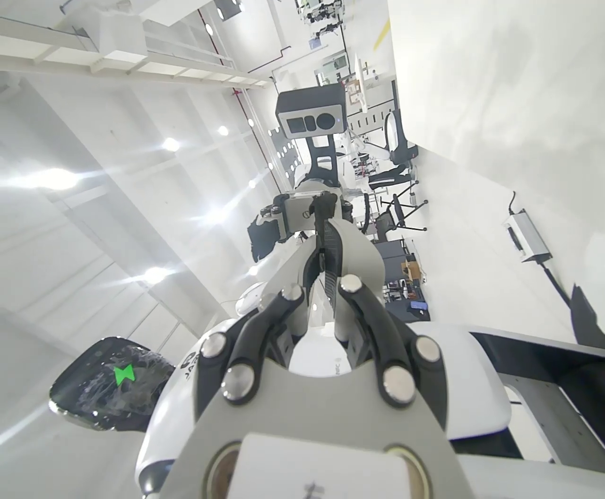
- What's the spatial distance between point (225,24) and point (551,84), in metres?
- 8.686 m.
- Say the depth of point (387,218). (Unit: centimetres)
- 332.1 cm.
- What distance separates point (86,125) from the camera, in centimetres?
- 316.2 cm.
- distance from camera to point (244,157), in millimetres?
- 6613 mm.
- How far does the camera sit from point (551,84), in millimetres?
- 202 mm.
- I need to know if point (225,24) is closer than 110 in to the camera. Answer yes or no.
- No.
